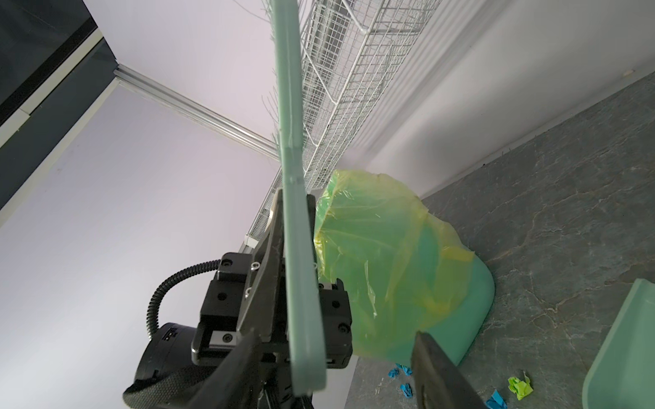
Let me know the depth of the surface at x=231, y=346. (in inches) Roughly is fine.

7 inches

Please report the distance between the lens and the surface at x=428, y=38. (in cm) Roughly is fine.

42 centimeters

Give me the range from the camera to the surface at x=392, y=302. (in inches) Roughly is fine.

14 inches

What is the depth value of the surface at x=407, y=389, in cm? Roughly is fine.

50 centimeters

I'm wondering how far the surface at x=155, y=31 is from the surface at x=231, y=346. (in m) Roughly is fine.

0.74 meters

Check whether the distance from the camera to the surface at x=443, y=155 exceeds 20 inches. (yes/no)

yes

